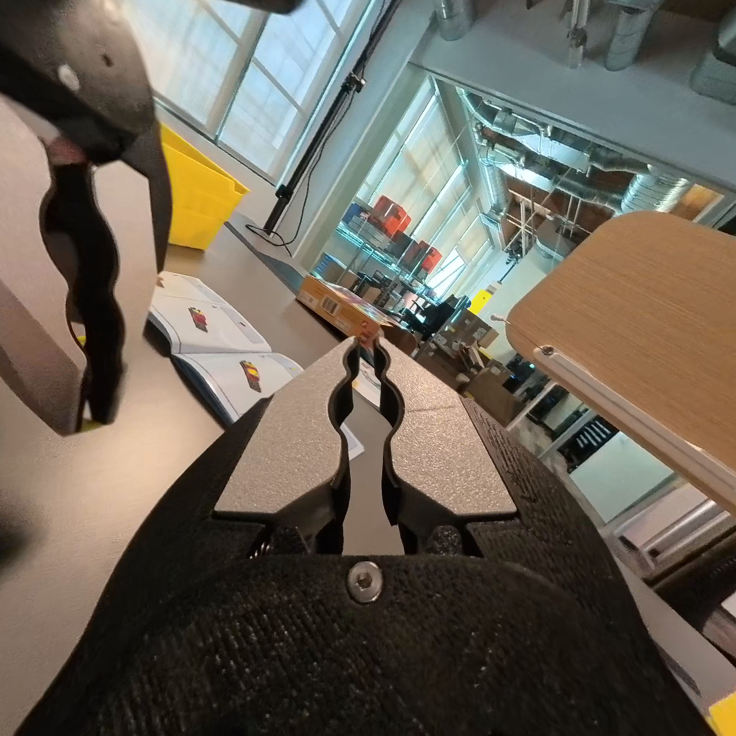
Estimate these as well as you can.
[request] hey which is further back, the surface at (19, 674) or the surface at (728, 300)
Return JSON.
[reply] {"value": "surface at (728, 300)"}
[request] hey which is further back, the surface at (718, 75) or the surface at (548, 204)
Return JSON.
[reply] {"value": "surface at (548, 204)"}
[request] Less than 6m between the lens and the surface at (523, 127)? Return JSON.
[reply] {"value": true}
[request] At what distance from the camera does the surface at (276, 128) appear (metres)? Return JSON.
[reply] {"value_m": 2.93}
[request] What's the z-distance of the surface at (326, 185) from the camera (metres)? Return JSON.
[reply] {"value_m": 3.23}
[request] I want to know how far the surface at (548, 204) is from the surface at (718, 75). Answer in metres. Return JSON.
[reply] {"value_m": 3.27}
